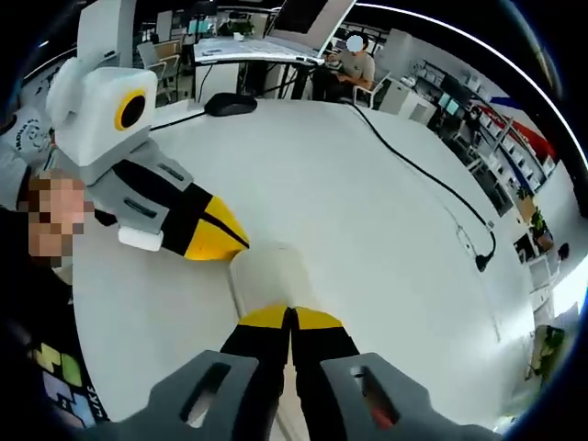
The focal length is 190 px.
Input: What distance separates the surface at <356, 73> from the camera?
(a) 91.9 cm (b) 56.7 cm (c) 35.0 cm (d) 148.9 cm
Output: d
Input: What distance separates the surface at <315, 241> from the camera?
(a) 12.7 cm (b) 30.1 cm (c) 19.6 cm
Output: c
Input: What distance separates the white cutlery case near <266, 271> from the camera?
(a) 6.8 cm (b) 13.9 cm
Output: b
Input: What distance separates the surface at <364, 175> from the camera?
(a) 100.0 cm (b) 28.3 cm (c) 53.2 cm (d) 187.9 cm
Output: b
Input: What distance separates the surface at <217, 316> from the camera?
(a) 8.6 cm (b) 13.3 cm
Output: b
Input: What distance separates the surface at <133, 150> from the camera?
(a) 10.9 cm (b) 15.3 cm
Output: a
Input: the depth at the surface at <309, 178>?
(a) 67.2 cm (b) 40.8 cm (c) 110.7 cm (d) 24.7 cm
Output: d
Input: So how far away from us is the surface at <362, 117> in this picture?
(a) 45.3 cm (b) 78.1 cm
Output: a
